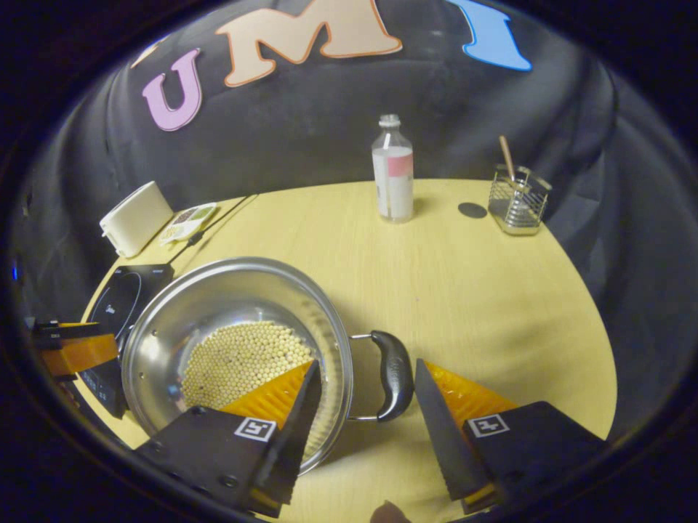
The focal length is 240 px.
**Question:** how far away is the surface at (552, 348) from the camera in this shot
In millimetres, please.
**Answer:** About 167 millimetres

**Question:** Tell me how far into the scene the surface at (414, 403) sits, measured from the camera. In millimetres, please.
**Answer:** About 173 millimetres

**Question:** Tell me if the surface at (427, 301) is beyond 340 millimetres from the camera. Reply YES or NO.
**Answer:** NO

**Question:** Using depth, how far is the surface at (414, 403) from the surface at (552, 348)? In millimetres, please.
**Answer:** About 173 millimetres

